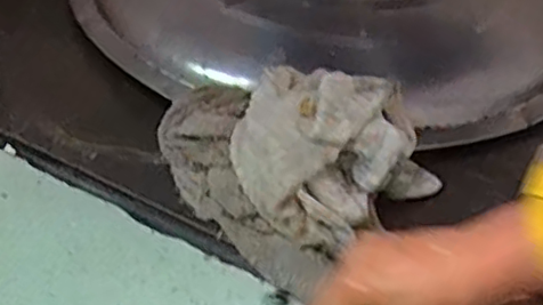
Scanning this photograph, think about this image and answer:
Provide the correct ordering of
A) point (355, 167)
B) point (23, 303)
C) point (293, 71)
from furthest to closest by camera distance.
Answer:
point (293, 71)
point (355, 167)
point (23, 303)

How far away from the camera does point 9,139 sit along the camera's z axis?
0.741 meters

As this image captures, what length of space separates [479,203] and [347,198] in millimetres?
165

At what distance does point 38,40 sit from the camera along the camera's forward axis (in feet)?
2.808

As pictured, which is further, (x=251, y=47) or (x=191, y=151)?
(x=251, y=47)

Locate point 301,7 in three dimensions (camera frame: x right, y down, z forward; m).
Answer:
(0.037, -0.179, 0.854)

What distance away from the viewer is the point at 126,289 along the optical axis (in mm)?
617

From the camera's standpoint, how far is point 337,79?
0.672 m

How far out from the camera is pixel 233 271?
0.639m

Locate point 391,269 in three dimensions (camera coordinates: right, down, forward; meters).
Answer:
(0.068, 0.066, 0.397)

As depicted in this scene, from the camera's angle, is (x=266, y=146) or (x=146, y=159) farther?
(x=146, y=159)

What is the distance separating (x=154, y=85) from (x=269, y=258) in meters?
0.259

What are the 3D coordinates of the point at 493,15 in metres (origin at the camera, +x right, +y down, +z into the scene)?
(0.288, -0.178, 0.894)

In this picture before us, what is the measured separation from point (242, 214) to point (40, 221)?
19.6 cm

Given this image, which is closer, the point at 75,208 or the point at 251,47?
the point at 75,208

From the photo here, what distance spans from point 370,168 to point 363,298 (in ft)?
0.891

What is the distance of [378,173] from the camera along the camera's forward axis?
0.655 meters

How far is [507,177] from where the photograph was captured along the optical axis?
735 mm

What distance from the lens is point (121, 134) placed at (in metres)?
0.736

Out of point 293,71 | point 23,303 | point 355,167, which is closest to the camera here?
point 23,303

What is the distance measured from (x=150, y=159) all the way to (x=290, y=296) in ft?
0.691

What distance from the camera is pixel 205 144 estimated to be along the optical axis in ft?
2.218

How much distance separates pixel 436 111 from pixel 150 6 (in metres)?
0.363
